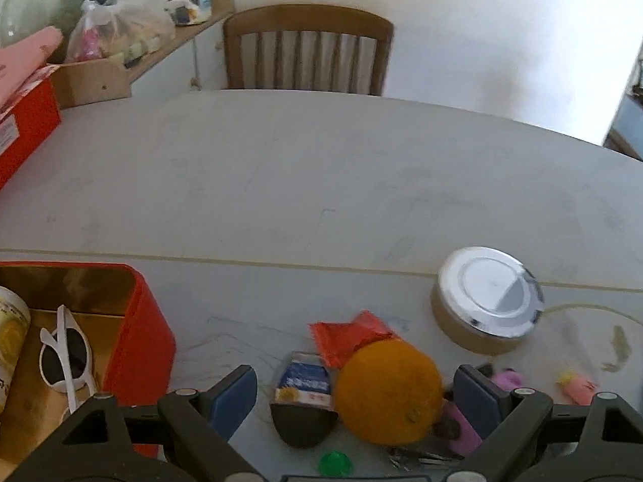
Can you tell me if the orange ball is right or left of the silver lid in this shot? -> Left
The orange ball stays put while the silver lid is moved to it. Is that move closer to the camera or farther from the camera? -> Closer
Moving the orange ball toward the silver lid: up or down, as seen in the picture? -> Up
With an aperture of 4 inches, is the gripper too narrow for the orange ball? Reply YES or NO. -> NO
